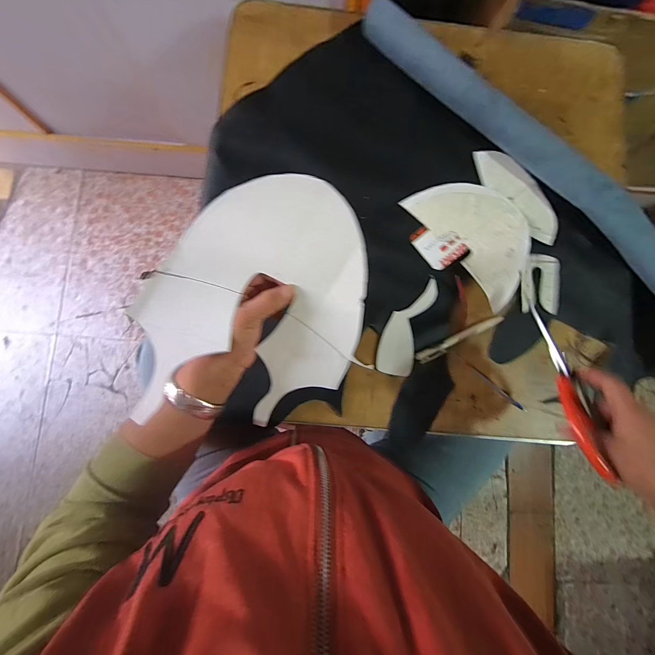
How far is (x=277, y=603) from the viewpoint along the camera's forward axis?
7.44 inches

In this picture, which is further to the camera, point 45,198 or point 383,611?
point 45,198

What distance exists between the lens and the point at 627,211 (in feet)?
1.369

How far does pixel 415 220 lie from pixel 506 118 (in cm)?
17.2

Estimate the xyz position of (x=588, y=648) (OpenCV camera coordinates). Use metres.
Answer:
(0.751, 0.921, 0.895)

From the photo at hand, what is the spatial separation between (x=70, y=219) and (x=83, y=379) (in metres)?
0.510

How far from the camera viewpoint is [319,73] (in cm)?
45.3

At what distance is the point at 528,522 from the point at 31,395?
1525 millimetres

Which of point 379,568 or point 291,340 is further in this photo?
point 291,340

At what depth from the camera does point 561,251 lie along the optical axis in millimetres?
441

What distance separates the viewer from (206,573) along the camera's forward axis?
0.653ft

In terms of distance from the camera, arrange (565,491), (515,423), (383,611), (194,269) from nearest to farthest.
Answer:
(383,611) → (194,269) → (515,423) → (565,491)

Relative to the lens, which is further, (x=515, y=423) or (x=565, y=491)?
(x=565, y=491)

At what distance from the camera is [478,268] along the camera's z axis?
16.29 inches

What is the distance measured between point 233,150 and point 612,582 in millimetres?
1454

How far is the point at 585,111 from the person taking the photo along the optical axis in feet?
1.504

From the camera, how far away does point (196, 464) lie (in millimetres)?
447

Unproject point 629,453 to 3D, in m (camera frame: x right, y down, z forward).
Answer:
(0.273, 0.114, 0.282)

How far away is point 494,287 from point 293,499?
340mm

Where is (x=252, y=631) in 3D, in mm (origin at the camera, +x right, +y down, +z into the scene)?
(-42, 170, 174)

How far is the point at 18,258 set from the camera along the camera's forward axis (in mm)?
981

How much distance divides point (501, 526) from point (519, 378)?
747mm

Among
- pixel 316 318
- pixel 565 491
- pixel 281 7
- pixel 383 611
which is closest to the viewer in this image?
pixel 383 611
